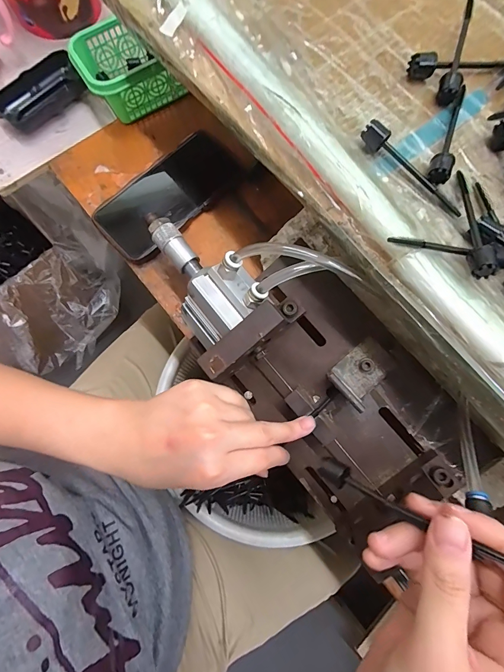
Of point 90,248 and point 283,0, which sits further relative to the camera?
point 90,248

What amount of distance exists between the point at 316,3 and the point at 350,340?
0.908 ft

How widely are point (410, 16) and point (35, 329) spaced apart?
2.411 ft

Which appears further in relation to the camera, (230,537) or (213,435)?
(230,537)

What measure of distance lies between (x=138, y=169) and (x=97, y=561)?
0.38 metres

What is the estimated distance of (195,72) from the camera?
257mm

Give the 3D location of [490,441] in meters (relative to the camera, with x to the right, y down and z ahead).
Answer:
(0.193, 0.085, 0.270)

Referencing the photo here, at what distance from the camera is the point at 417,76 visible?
251 mm

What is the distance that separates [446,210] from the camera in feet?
0.76

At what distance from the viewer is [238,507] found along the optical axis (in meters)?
0.51

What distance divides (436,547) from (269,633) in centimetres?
44.1

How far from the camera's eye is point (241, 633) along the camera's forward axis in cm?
42.3

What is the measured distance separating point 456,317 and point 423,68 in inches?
7.52

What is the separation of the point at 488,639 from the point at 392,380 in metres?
0.17

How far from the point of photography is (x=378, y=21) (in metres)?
0.27

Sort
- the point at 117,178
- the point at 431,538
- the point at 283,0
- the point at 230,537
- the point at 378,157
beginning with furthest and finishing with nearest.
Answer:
1. the point at 230,537
2. the point at 117,178
3. the point at 283,0
4. the point at 378,157
5. the point at 431,538

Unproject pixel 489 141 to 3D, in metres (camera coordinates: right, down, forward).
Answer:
(0.174, -0.143, 0.245)

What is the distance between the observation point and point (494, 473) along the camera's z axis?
290 mm

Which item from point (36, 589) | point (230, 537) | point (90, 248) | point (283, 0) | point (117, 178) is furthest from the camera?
point (90, 248)

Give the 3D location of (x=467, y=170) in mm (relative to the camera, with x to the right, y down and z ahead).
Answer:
(155, -119, 240)

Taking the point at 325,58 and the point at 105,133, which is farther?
the point at 105,133

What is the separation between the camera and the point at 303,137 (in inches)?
8.87

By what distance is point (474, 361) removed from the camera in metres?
0.20
